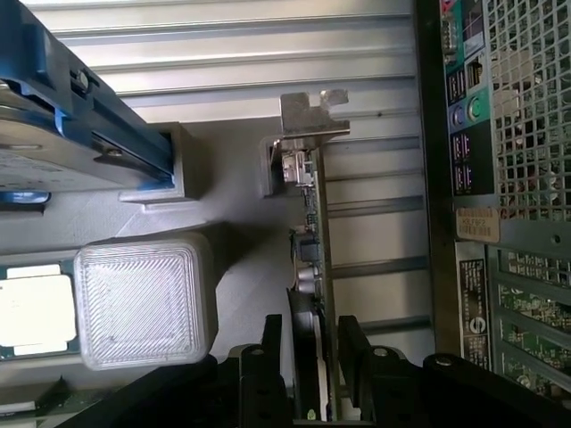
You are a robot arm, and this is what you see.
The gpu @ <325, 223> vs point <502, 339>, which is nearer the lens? gpu @ <325, 223>
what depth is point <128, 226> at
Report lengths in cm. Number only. 21.1
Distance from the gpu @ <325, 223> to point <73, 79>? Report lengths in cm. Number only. 9.6
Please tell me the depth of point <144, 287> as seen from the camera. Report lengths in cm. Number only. 7.4
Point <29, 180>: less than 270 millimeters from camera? yes
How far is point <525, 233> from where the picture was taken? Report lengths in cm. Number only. 15.4
